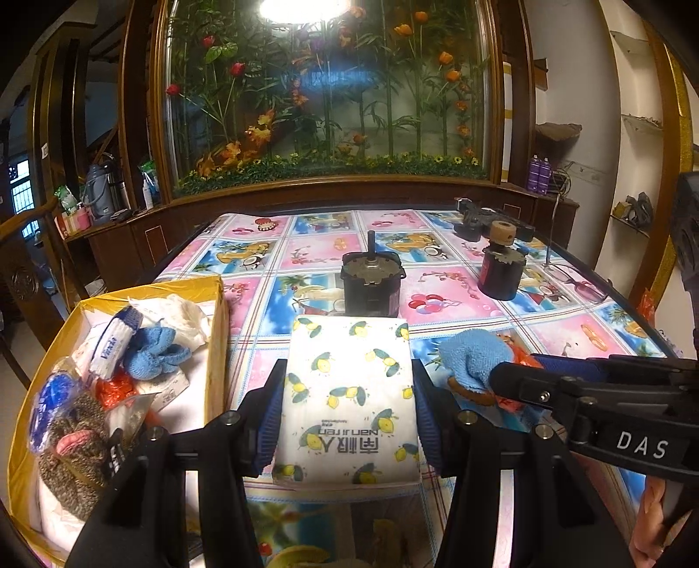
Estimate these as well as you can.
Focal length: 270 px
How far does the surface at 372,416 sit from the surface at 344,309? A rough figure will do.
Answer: approximately 0.22 m
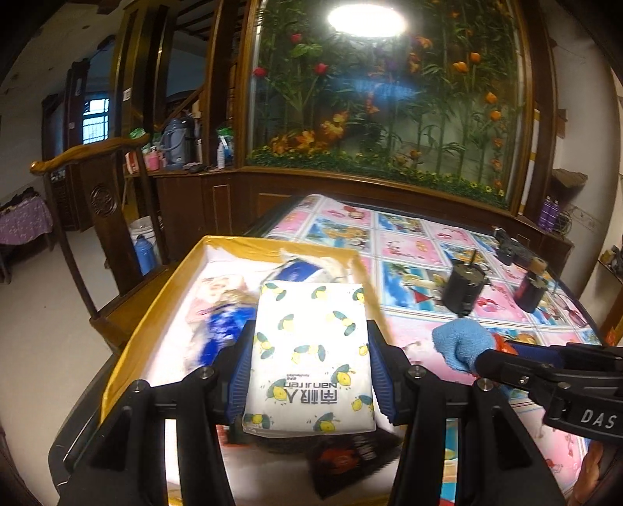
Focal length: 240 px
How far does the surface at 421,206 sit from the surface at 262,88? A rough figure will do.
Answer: approximately 1.22 m
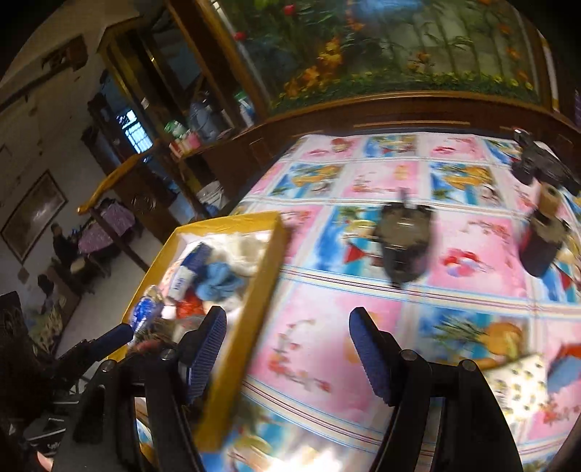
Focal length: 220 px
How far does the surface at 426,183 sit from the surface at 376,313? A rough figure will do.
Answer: approximately 0.24 m
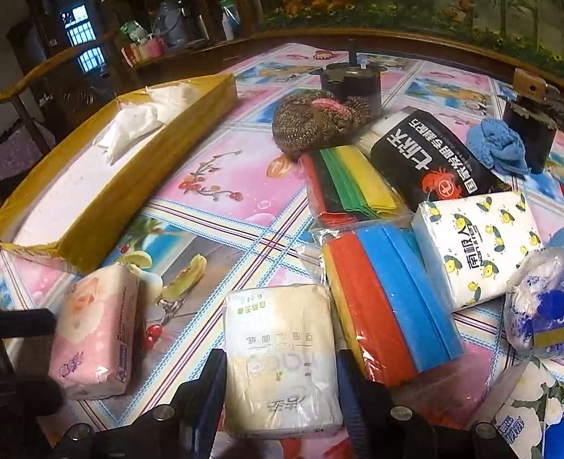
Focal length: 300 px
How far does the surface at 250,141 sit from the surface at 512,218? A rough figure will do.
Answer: approximately 0.24 m
